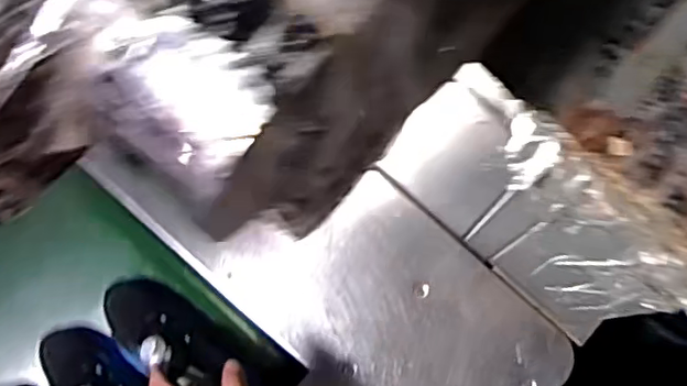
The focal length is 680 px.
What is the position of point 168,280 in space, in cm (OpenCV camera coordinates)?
(-21.8, 11.3, 86.4)

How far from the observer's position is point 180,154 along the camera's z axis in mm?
231

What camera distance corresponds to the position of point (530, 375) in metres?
0.80

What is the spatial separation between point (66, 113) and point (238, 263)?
0.59 m

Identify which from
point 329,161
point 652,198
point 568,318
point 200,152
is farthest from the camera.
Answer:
point 568,318

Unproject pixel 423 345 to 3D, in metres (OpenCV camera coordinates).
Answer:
(0.099, 0.188, 0.817)

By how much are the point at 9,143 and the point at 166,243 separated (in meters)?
0.62

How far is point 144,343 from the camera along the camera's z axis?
0.72m

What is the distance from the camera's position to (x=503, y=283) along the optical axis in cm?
83.2

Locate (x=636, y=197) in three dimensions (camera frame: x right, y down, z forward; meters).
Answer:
(0.190, 0.004, 0.433)

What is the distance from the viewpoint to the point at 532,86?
1.483 ft

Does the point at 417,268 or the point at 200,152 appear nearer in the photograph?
the point at 200,152

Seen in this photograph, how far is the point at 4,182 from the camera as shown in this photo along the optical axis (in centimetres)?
27.3

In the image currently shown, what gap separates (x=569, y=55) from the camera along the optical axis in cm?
45.7

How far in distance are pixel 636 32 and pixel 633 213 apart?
12.3 centimetres

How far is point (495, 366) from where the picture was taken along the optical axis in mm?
808

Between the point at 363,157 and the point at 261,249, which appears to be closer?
the point at 363,157

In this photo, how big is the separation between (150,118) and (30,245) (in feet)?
2.38

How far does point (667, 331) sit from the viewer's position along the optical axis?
1363mm

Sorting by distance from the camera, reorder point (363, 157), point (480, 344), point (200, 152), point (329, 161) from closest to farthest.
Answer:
point (200, 152) → point (329, 161) → point (363, 157) → point (480, 344)

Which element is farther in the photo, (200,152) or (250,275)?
(250,275)

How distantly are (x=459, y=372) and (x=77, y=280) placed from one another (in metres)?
0.53

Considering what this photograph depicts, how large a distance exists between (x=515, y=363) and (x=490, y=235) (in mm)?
160
